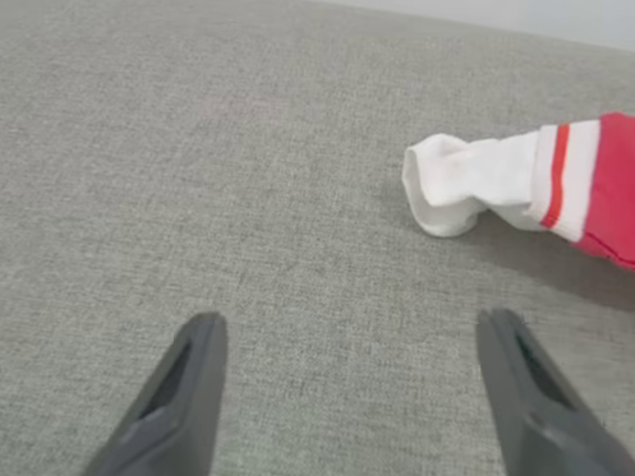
1. What is the depth value of the point at (147, 130)?
10.0 inches
2. What is the depth value of the point at (283, 114)?
10.4 inches
3. What is the depth value of the point at (392, 212)?
8.6 inches
